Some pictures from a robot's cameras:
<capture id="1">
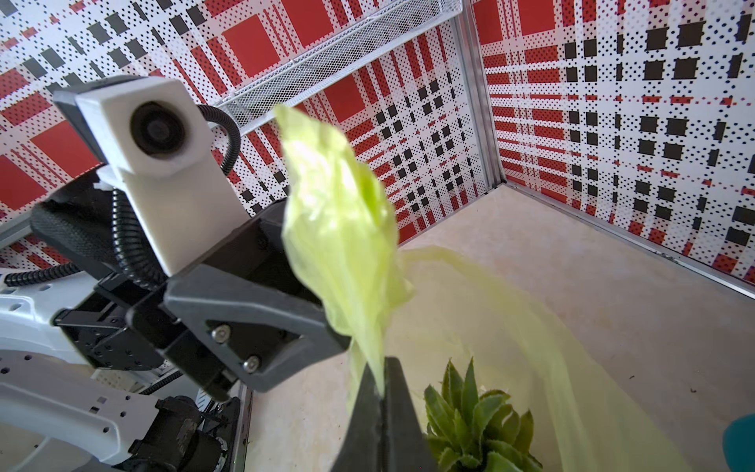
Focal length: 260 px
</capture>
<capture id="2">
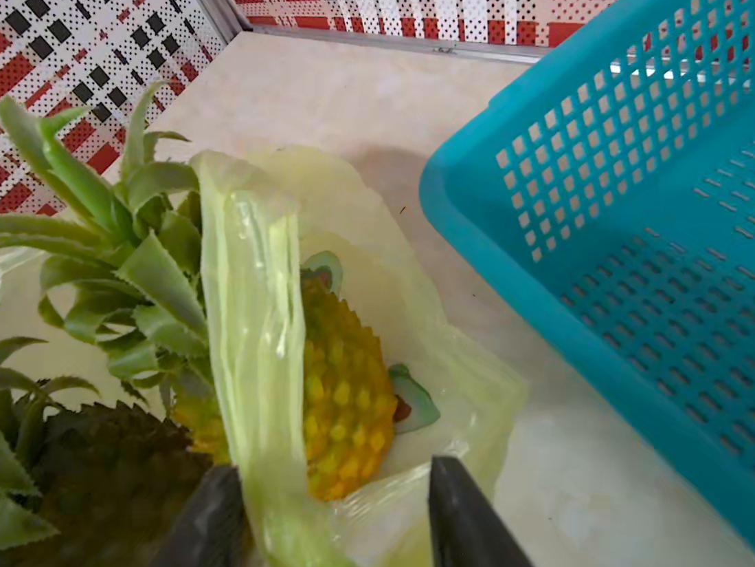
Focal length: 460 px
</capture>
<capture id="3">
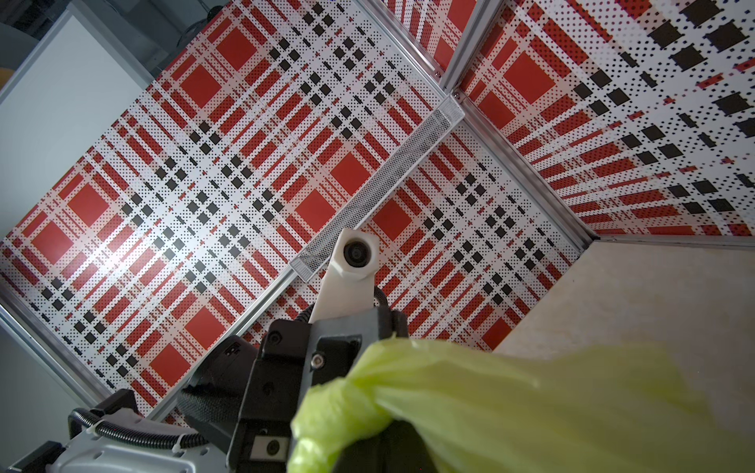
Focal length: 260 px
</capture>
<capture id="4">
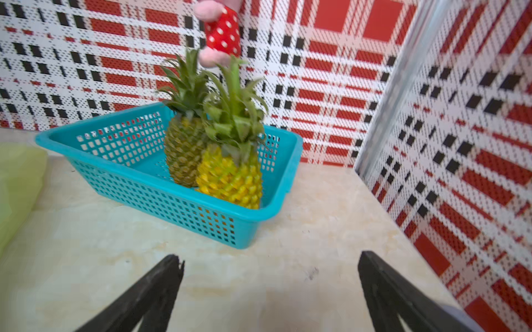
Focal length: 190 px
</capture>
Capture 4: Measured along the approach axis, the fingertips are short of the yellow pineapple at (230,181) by 14.2 centimeters.
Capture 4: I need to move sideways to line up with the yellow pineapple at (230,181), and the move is 5.0 centimeters left.
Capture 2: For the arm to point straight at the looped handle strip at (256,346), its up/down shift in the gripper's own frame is 1.6 centimeters up.
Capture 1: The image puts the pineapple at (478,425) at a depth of 17.2 centimeters.
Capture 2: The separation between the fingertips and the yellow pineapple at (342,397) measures 11.3 centimeters.
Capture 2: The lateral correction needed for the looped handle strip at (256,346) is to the left.
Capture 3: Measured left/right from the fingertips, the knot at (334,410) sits 1.2 centimeters left.
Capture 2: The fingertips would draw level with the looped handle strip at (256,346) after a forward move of 2.7 centimeters.
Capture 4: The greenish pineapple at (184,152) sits 28.3 centimeters from the gripper's fingertips.
